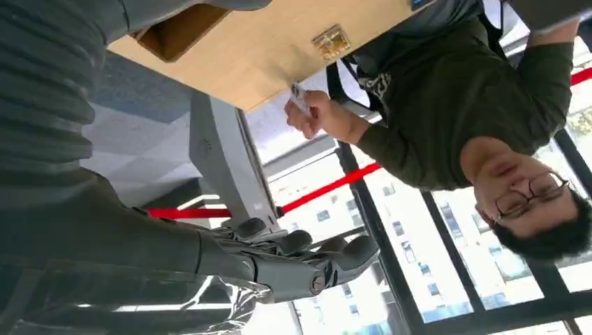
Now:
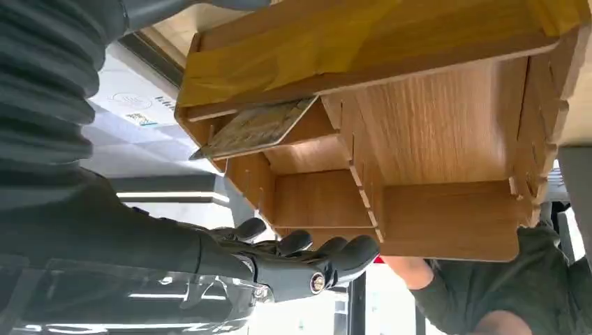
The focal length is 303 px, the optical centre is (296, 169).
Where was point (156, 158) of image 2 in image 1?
[133, 186]
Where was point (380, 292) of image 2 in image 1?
[394, 215]
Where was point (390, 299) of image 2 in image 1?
[406, 216]
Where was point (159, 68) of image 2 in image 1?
out of view
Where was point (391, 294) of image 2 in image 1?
[404, 212]
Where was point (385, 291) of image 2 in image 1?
[398, 212]
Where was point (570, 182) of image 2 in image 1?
out of view
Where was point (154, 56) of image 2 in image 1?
out of view
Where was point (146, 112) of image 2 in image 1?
out of view
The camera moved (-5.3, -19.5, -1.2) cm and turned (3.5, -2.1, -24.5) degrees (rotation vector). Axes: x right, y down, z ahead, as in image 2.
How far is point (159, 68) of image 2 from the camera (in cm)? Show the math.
Same point in image 1: out of view, so can't triangulate
Depth by eye ~ 22.7 cm
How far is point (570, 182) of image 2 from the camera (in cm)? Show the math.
Same point in image 1: out of view, so can't triangulate
Depth by eye ~ 32.2 cm
